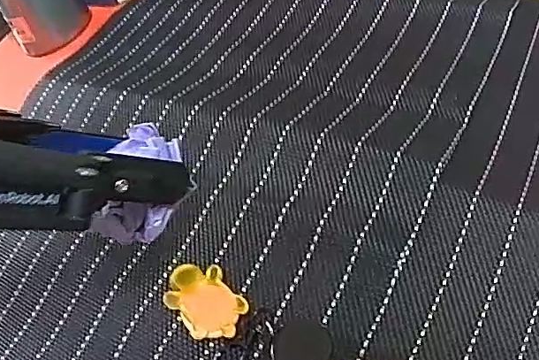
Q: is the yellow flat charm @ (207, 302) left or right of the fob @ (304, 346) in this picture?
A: Left
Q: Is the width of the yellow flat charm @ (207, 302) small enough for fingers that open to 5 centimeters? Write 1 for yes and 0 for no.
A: 1
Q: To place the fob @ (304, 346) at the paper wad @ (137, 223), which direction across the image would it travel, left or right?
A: Left
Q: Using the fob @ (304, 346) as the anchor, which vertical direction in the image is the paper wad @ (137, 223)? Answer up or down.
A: Up
